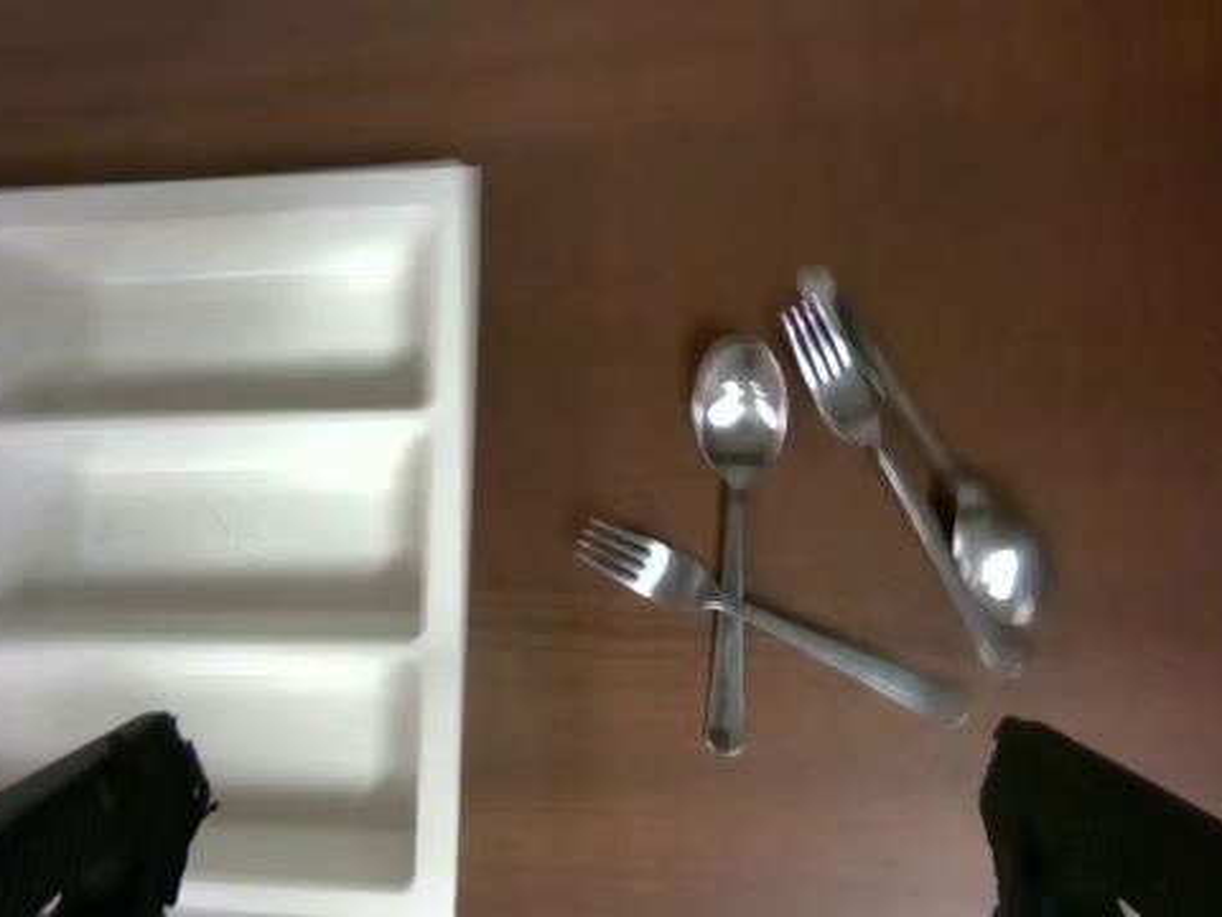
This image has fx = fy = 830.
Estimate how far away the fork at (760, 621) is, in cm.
38.1
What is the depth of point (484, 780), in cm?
39.7
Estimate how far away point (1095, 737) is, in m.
0.367
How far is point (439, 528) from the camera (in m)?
0.369
